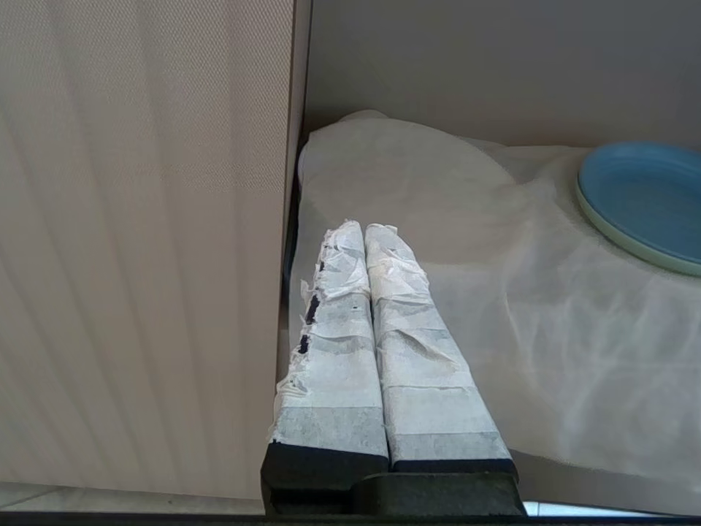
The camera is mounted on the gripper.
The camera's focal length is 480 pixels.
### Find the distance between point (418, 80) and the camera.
0.625 metres

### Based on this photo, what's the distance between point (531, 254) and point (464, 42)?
0.296 metres

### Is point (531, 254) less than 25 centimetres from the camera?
No

